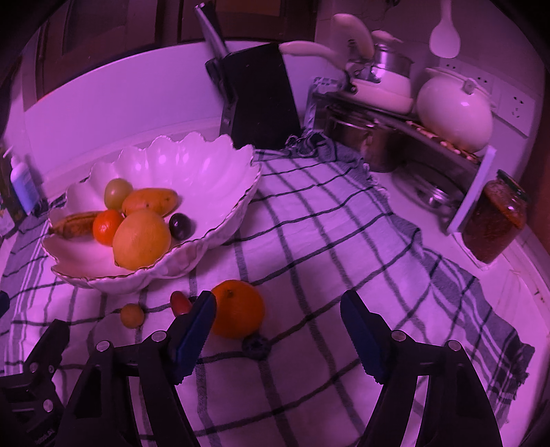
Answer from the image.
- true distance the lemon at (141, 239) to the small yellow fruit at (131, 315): 2.6 inches
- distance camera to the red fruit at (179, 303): 6.2 inches
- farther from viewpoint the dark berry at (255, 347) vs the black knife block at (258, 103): the black knife block
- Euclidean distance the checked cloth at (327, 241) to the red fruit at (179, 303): 6.7 inches
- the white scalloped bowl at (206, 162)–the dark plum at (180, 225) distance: 5.2 inches
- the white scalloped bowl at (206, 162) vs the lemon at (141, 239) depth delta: 5.4 inches
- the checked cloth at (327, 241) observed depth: 9.6 inches
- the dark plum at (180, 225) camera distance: 8.2 inches
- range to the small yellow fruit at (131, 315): 5.5 inches
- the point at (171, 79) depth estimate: 12.2 inches
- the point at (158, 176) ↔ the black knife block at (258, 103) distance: 8.5 inches
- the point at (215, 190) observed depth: 11.1 inches
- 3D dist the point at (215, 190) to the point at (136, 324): 7.9 inches
